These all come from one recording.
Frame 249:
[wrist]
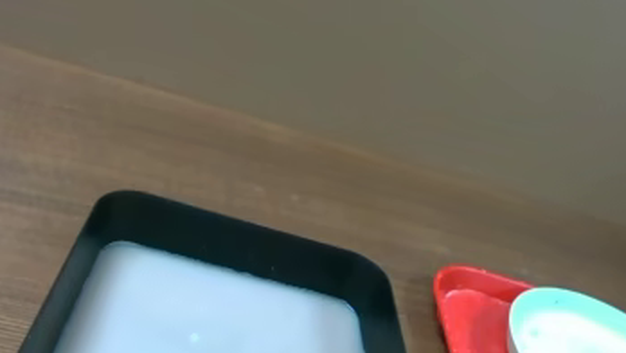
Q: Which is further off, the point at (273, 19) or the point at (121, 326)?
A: the point at (273, 19)
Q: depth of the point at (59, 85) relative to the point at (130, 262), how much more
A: roughly 17.4 centimeters
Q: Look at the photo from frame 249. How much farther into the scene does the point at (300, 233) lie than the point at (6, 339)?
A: roughly 17.4 centimeters
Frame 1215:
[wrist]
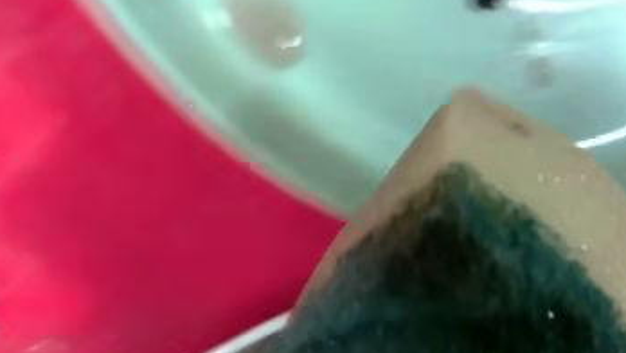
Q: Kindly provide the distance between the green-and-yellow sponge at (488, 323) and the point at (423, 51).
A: roughly 5.8 centimeters
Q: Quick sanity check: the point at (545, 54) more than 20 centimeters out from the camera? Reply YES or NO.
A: NO
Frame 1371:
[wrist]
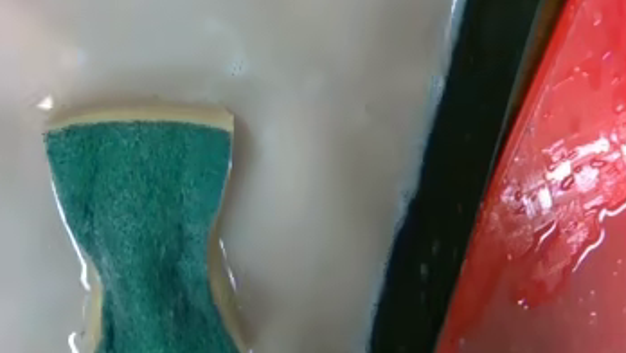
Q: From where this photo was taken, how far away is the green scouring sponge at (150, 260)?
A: roughly 17.4 centimeters
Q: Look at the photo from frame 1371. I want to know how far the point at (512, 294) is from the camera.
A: roughly 24.1 centimeters
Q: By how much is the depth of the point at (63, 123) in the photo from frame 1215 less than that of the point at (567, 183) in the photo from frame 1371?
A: 14.5 centimeters
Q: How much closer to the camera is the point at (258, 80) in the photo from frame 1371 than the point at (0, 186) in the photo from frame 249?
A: 18.5 centimeters
